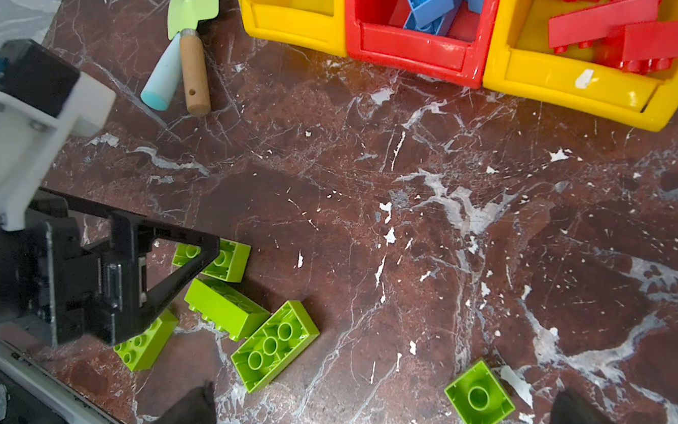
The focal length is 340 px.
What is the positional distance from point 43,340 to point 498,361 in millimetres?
274

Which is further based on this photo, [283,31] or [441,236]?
[283,31]

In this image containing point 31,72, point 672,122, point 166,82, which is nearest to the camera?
point 31,72

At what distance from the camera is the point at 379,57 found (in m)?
0.283

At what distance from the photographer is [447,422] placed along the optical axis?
9.22 inches

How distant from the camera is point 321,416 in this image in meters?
0.270

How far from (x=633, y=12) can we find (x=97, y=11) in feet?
2.062

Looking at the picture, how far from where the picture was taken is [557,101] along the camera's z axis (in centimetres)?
22.4

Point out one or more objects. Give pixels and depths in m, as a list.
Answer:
- small green brick [480,397]: 0.215 m

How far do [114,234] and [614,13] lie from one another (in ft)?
1.108

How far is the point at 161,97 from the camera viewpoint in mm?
373

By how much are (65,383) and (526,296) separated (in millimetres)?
445

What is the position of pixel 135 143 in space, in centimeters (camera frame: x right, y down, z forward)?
(-23.0, -7.4, 42.4)

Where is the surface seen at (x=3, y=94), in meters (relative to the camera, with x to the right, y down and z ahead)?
(-0.165, -0.055, 0.191)

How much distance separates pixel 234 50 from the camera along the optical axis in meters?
0.399

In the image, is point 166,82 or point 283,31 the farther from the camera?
point 166,82

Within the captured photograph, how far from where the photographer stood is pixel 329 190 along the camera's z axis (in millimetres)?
313

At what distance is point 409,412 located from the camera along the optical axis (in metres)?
0.245
